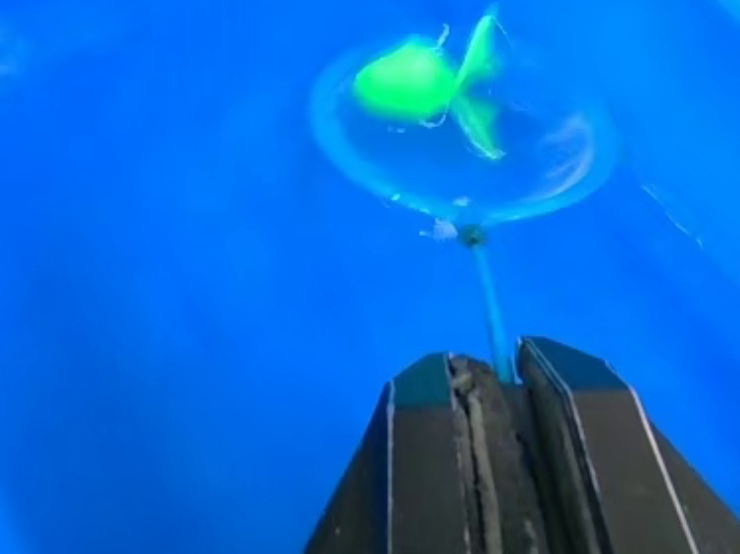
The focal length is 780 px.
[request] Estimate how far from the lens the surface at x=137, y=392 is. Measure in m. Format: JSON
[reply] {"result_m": 0.161}
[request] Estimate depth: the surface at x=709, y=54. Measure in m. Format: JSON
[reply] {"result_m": 0.163}
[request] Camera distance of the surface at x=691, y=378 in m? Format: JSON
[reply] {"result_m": 0.173}
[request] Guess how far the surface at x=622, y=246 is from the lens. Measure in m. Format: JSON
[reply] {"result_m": 0.184}
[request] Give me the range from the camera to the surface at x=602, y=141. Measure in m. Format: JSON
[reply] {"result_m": 0.185}
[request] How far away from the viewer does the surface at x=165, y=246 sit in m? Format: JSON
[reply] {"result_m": 0.180}
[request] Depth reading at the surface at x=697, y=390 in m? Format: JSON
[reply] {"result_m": 0.172}
